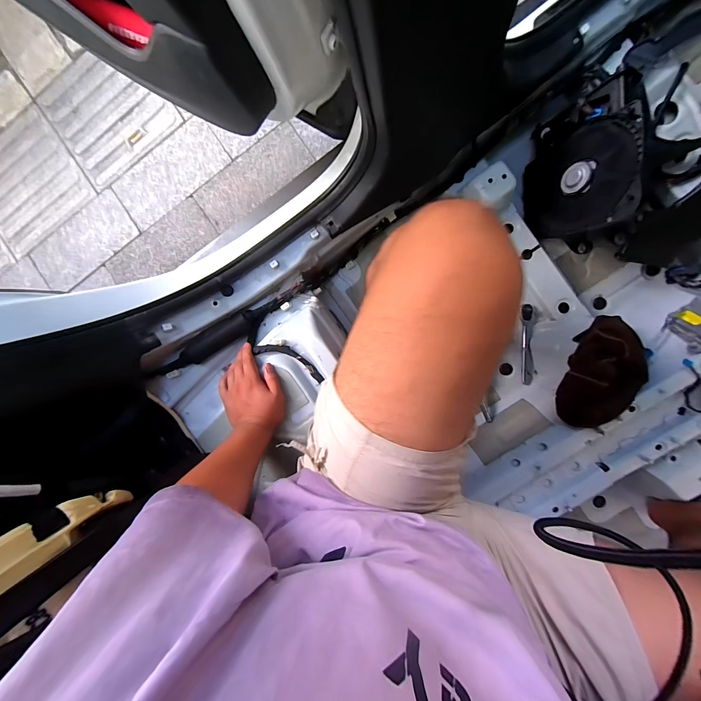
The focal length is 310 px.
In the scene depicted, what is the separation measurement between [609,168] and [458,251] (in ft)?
1.967

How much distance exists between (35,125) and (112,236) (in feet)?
1.496

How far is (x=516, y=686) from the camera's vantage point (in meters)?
0.240

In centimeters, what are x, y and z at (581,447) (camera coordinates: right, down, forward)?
(46.2, 19.4, 62.8)

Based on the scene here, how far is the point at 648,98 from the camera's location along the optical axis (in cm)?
60.3

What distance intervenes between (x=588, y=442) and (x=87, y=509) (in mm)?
837

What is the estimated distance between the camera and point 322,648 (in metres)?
0.196

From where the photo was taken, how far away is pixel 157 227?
106.6 centimetres

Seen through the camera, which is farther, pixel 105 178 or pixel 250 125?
pixel 105 178

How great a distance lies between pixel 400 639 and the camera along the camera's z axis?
0.213 metres

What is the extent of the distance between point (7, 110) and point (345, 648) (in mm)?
1753

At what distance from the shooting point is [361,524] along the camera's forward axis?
32.7cm

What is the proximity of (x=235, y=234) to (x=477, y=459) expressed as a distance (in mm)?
762

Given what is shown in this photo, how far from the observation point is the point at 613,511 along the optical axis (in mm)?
793

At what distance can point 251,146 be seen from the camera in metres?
1.012

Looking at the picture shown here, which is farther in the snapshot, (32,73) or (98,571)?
(32,73)

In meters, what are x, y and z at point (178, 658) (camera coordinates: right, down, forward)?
(-0.092, 0.164, 0.167)

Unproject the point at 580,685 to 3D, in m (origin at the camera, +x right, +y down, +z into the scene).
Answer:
(0.266, 0.387, 0.363)

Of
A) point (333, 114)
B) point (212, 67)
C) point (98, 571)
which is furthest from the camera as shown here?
point (333, 114)

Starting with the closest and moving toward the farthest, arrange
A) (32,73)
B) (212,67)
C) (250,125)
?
(212,67) → (250,125) → (32,73)

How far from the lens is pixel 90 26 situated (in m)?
0.432

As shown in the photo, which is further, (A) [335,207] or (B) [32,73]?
(B) [32,73]

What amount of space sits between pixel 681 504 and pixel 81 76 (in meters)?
2.067
